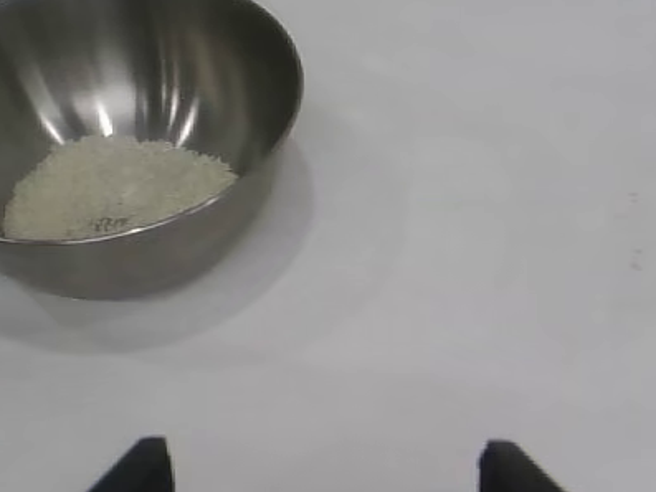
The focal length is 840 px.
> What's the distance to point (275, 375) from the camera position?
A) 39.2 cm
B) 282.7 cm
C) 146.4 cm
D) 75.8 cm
A) 39.2 cm
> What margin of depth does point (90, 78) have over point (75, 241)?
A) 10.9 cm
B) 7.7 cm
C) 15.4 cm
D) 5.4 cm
C) 15.4 cm
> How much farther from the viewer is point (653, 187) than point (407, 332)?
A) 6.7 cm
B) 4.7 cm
A) 6.7 cm
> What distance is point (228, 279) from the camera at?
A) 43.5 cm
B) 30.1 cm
A) 43.5 cm
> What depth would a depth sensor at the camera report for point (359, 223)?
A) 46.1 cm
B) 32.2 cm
A) 46.1 cm
